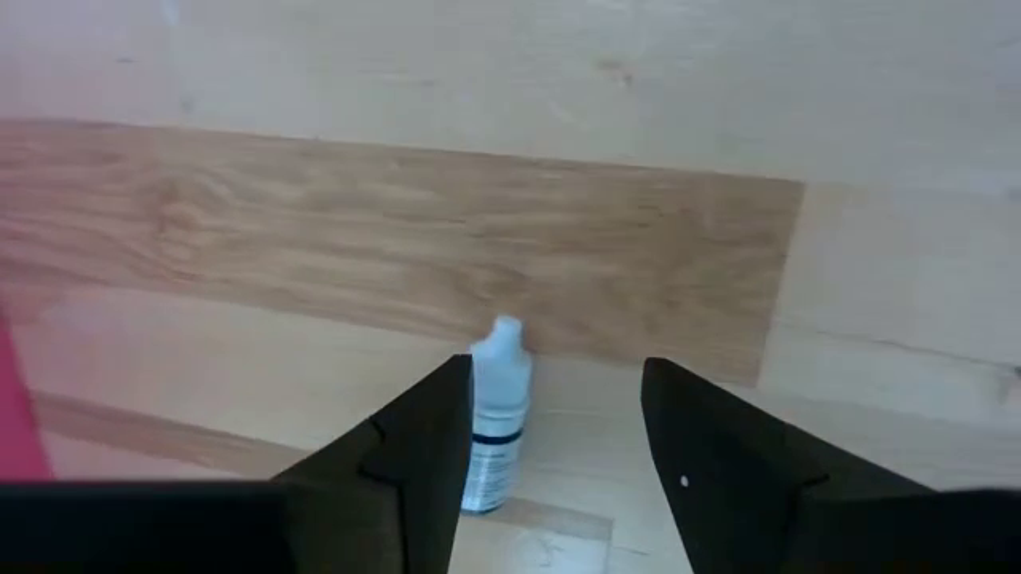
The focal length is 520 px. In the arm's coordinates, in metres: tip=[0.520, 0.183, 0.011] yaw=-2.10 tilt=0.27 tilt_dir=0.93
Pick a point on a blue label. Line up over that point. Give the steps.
Blue label: pixel (496, 418)
Where the gripper would land: (574, 346)
Offset right in the image ≈ -0.015 m
Offset up in the image ≈ -0.014 m
Image right, in the arm's axes = (cos(yaw), sin(yaw)) = (cos(-2.10), sin(-2.10)) = (-0.505, -0.863)
Image up, in the arm's axes = (-sin(yaw), cos(yaw)) = (0.863, -0.505)
Move = offset right × image right + offset up × image up = -0.015 × (-0.505, -0.863) + (-0.014) × (0.863, -0.505) = (-0.005, 0.020) m
New position = tip + move = (0.520, 0.183) + (-0.005, 0.020) = (0.515, 0.203) m
Length of the move = √((-0.005)² + 0.020²) = 0.021 m
Lined up before moving (within 0.02 m)? 0.021 ≥ 0.02, so no
